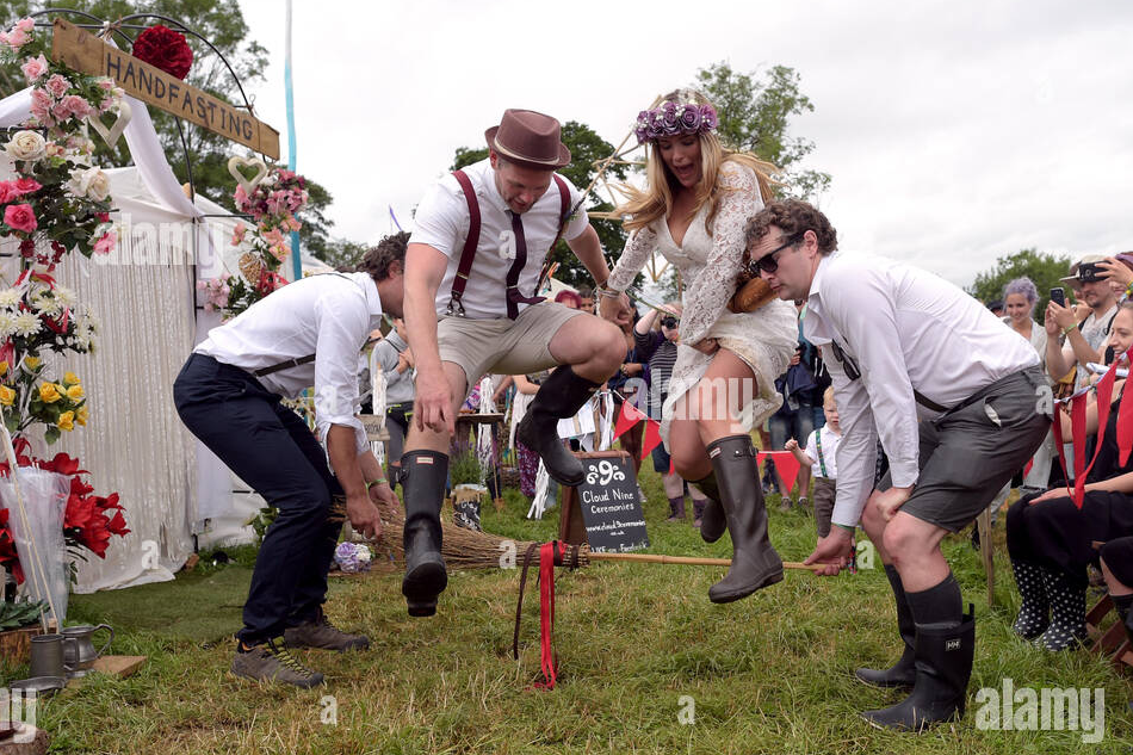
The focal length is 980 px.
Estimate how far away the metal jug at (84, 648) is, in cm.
441.0
